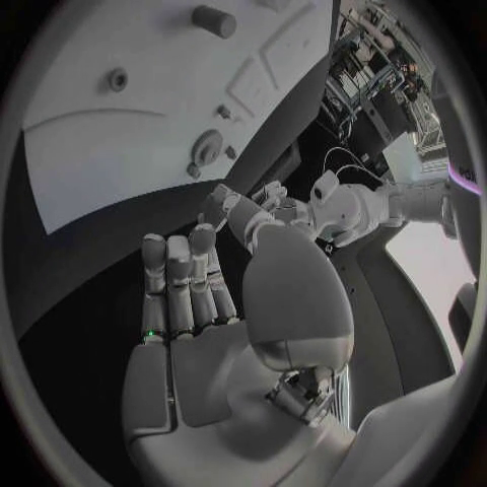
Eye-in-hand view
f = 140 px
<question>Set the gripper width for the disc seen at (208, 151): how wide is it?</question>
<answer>About 0.058m, judging by the image.</answer>
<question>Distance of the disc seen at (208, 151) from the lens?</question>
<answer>It's 0.200m away.</answer>
